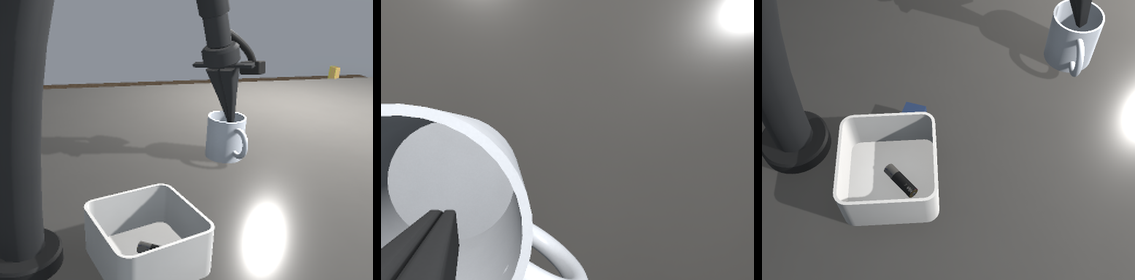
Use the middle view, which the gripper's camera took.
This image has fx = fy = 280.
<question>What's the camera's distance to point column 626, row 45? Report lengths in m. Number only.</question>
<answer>0.164</answer>
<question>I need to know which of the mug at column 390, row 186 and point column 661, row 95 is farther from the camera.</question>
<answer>point column 661, row 95</answer>
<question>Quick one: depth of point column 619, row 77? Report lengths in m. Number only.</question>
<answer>0.164</answer>
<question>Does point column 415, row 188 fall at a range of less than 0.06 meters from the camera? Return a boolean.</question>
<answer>False</answer>
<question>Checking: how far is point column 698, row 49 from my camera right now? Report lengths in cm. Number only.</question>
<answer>17.5</answer>
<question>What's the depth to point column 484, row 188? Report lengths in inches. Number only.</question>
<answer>5.8</answer>
